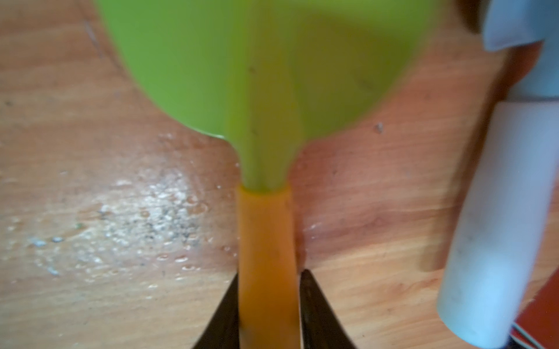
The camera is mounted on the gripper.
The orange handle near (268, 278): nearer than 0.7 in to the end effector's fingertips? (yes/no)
no
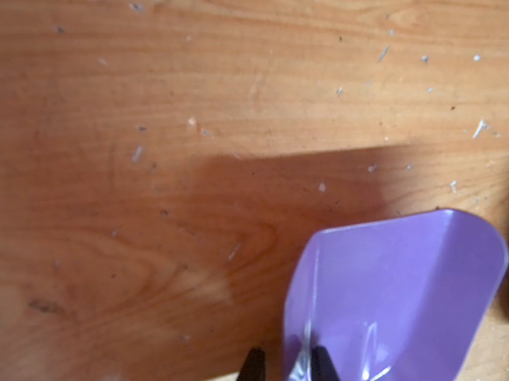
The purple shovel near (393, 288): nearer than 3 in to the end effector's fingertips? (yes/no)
yes
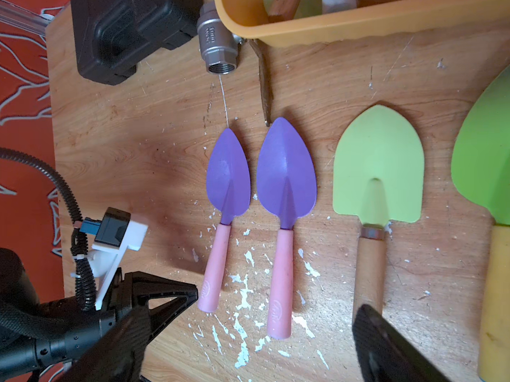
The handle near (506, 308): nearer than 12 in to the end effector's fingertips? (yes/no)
yes
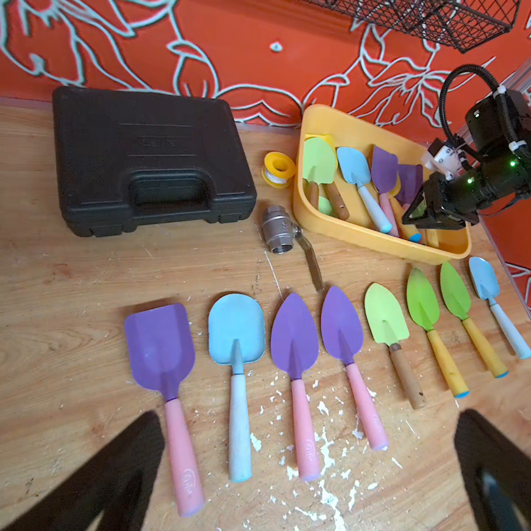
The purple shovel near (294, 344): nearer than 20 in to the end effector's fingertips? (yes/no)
yes
